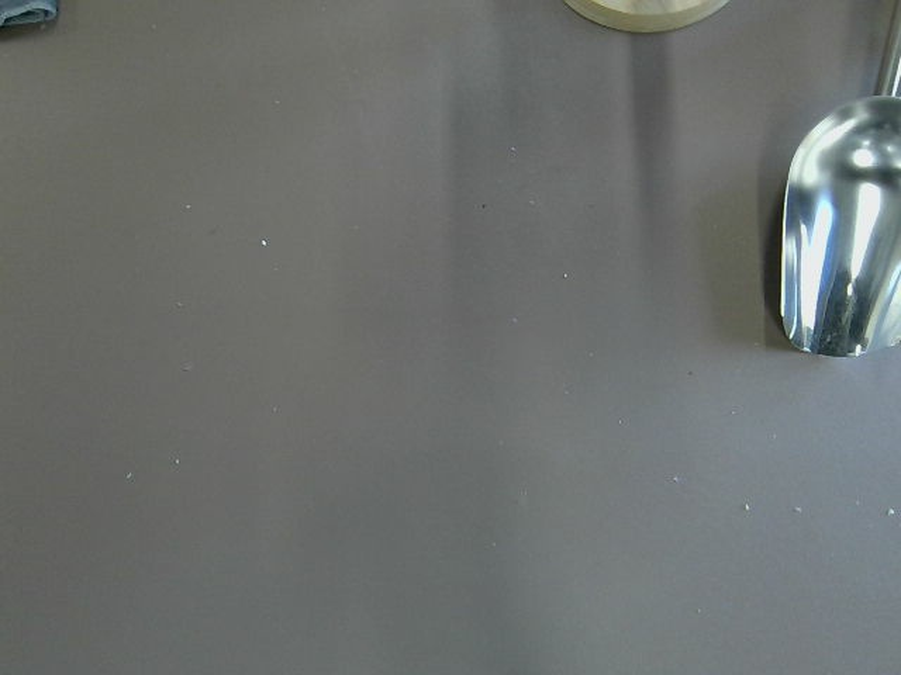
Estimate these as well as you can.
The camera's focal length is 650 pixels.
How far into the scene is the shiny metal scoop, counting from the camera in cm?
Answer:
37.7 centimeters
